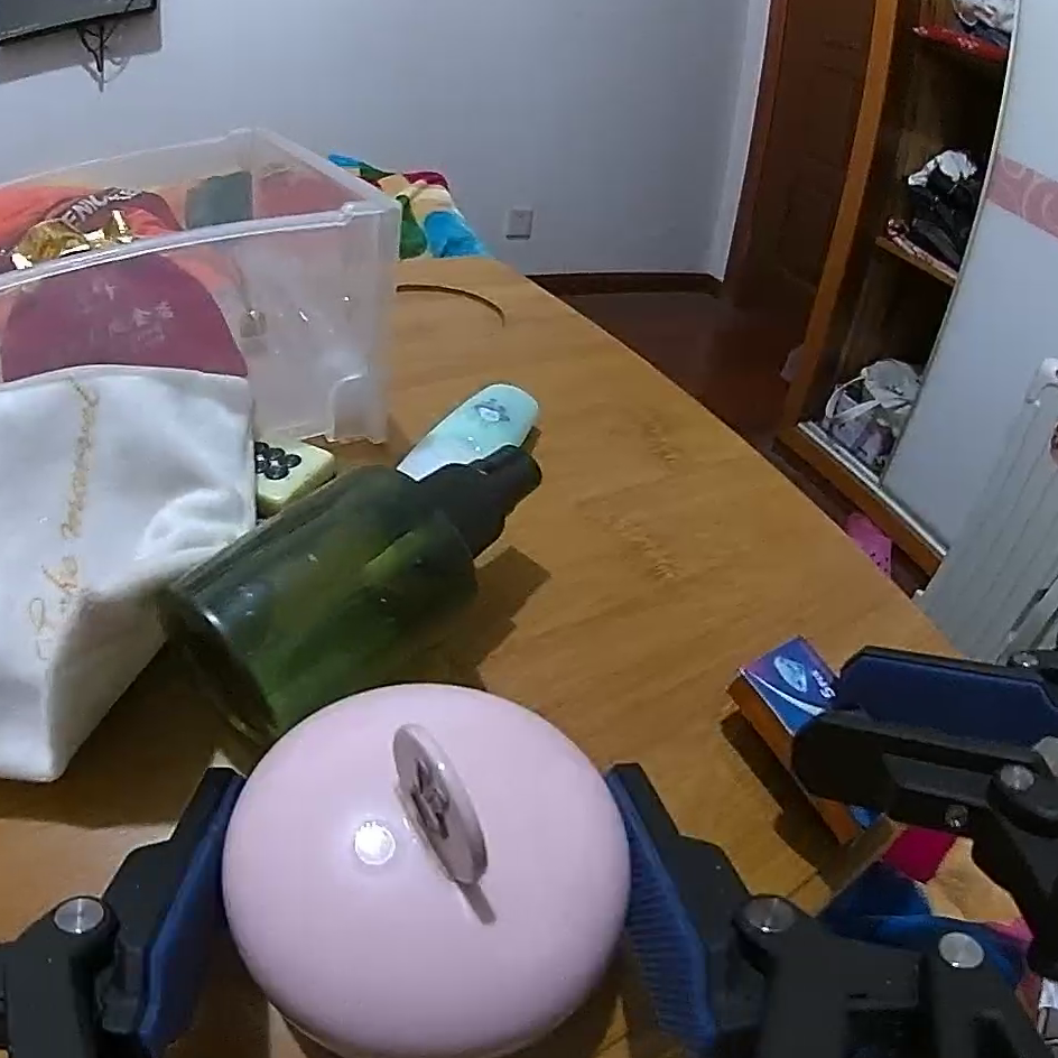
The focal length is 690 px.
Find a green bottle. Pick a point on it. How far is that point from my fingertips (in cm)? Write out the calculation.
Where the fingertips would meet: at (426, 783), depth ≈ 13.1 cm
Green bottle: at (305, 615), depth ≈ 11.8 cm
Ahead = object depth − fingertip depth = 11.8 − 13.1 = -1.3 cm
Right of the fingertips ≈ -2.1 cm
Down from the fingertips ≈ -3.3 cm
Straight-line distance = √(ahead² + right² + down²) = √((-1.3)² + (-2.1)² + (-3.3)²) = 4.1 cm
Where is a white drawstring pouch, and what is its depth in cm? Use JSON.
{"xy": [0, 550], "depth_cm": 12.7}
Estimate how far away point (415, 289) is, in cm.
31.1
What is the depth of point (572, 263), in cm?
207.9
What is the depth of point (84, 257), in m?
0.134
